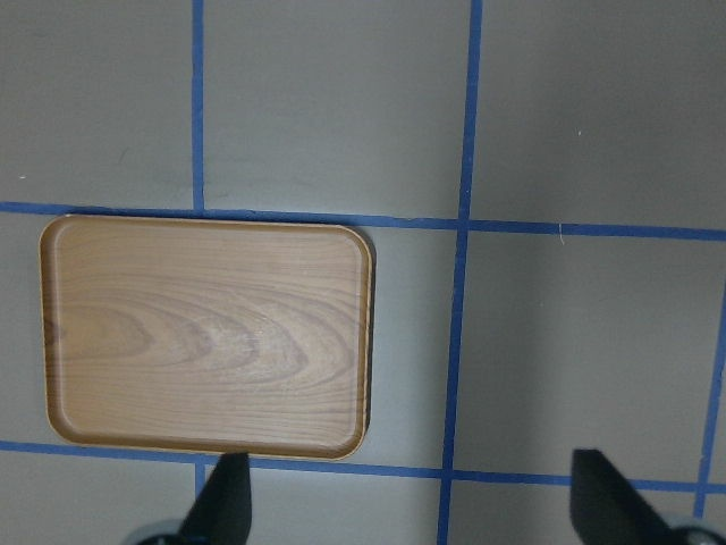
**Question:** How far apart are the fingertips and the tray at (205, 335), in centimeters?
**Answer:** 37.9 centimeters.

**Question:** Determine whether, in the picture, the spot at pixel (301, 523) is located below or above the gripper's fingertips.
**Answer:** Below.

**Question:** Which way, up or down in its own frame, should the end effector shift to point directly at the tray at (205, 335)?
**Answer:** Down.

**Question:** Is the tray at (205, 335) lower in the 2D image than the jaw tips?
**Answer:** No.

